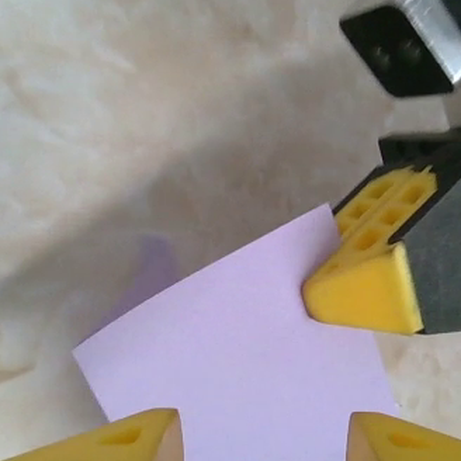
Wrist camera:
the paper at (x=264, y=382) along-axis offset from the gripper tips: 7.7 cm
